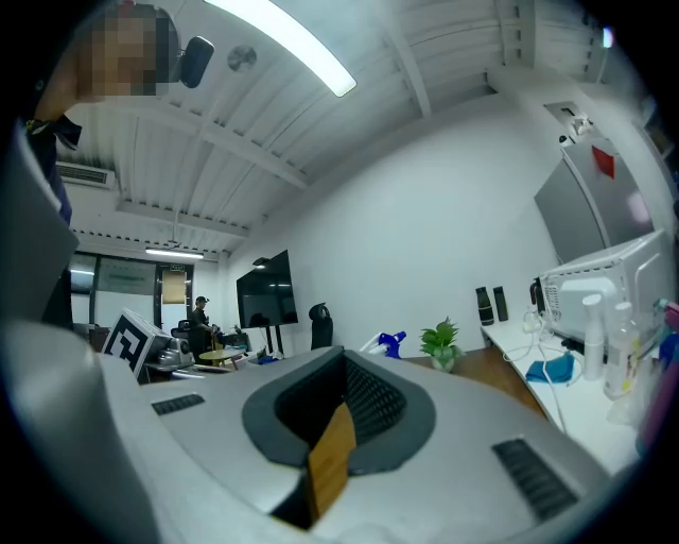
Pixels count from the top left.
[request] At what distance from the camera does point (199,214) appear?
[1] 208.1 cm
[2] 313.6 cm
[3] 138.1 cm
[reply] [1] 208.1 cm
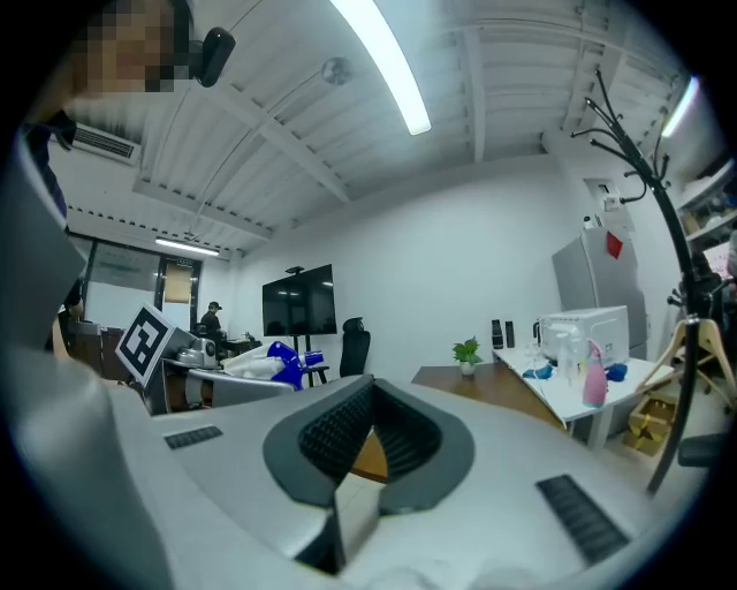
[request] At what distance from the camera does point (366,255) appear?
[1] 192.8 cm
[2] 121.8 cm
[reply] [1] 192.8 cm
